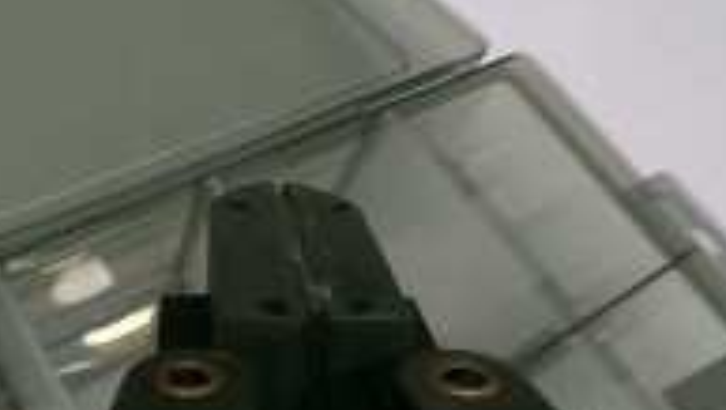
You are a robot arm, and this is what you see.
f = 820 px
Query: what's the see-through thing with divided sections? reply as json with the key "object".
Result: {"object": "clear plastic compartment box"}
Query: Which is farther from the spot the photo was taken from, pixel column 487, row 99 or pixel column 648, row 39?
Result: pixel column 648, row 39
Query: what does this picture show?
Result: a dark gripper with its jaws together in front of an open, clear plastic case with dividers, on a pale surface.
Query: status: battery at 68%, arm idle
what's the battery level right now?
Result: 68%
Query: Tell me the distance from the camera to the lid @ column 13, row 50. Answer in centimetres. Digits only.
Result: 20.9
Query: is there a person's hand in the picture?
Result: no, no hand in view
